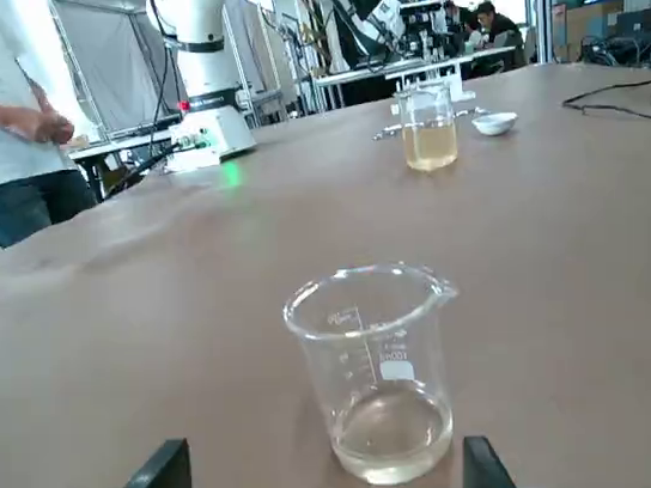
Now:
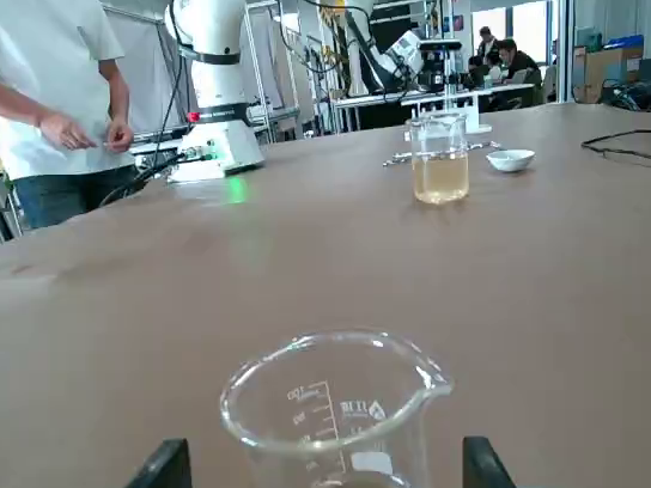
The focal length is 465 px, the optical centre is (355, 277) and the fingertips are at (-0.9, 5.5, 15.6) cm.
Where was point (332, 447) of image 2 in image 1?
[368, 335]
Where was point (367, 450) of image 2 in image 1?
[394, 359]
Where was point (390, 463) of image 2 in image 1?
[412, 370]
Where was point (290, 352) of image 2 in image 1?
[330, 282]
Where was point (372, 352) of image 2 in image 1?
[393, 279]
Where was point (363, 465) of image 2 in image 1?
[390, 375]
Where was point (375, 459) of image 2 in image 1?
[399, 367]
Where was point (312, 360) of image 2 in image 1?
[347, 289]
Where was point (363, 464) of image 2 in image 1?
[390, 373]
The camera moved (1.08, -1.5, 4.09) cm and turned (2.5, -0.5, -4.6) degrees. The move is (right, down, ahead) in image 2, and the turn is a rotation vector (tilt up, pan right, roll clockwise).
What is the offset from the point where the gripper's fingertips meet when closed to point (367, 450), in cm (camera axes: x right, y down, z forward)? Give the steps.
Match in image 1: (394, 359)
Lens distortion: small
With the camera's turn undone = (394, 359) rotated by (-2.5, 0.5, 4.6) degrees = (391, 383)
Shift in y = 383 - 450 = -67 px
Pixels from centre = 383 - 277 = 106 px
Depth = (focal length · move down - pixels from centre · move ahead) / shift = (465 · (-1.5) - 106 · 4.09) / (-67) = (-697.5 - 433.54) / (-67) = -1131.04 / (-67) = 16.9 cm
Right of the camera = (x - centre x) · depth / focal length = (367 - 355) · 16.9 / 465 = 0.4 cm
Down from the camera = (y - centre y) · depth / focal length = (450 - 277) · 16.9 / 465 = 6.3 cm
From the fingertips = (right, down, depth) - fingertips = (0.4, 6.3, 16.9) - (-0.9, 5.5, 15.6) = (1.3, 0.8, 1.3) cm
If I closed now, would that point be between the fingertips? maybe
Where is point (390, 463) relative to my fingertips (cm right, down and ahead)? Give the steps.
Match in image 1: (412, 370)
Lens distortion: small
With the camera's turn undone = (412, 370) rotated by (-2.5, 0.5, 4.6) degrees = (408, 396)
Shift in y = 396 - 463 = -67 px
Pixels from centre = 396 - 277 = 119 px
Depth = (focal length · move down - pixels from centre · move ahead) / shift = (465 · (-1.5) - 119 · 4.09) / (-67) = (-697.5 - 486.71) / (-67) = -1184.21 / (-67) = 17.7 cm
Right of the camera = (x - centre x) · depth / focal length = (390 - 355) · 17.7 / 465 = 1.3 cm
Down from the camera = (y - centre y) · depth / focal length = (463 - 277) · 17.7 / 465 = 7.1 cm
From the fingertips = (right, down, depth) - fingertips = (1.3, 7.1, 17.7) - (-0.9, 5.5, 15.6) = (2.2, 1.6, 2.1) cm
If I closed now, would that point be between the fingertips? no
